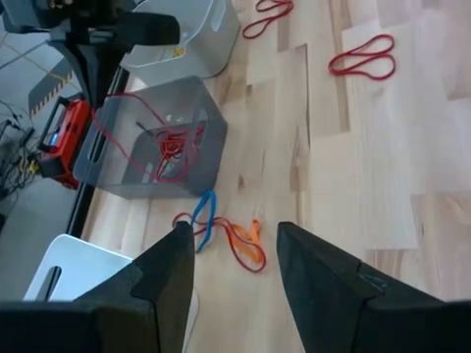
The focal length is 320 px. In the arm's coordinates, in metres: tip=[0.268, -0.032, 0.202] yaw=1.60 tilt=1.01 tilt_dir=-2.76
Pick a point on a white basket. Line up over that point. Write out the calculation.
White basket: at (197, 58)
Going straight down, the gripper lands at: (343, 321)
Offset right in the picture ≈ -0.117 m
Offset up in the picture ≈ 0.359 m
Picture right, in the arm's axes = (cos(yaw), sin(yaw)) = (cos(1.60), sin(1.60)) = (-0.029, 1.000)
Picture up, in the arm's axes = (-sin(yaw), cos(yaw)) = (-1.000, -0.029)
Move = offset right × picture right + offset up × picture up = -0.117 × (-0.029, 1.000) + 0.359 × (-1.000, -0.029) = (-0.356, -0.127) m
Goal = tip + move = (0.268, -0.032) + (-0.356, -0.127) = (-0.088, -0.159) m
Length of the move = √((-0.356)² + (-0.127)²) = 0.378 m
Already lined up (within 0.02 m)? 0.378 ≥ 0.02, so no
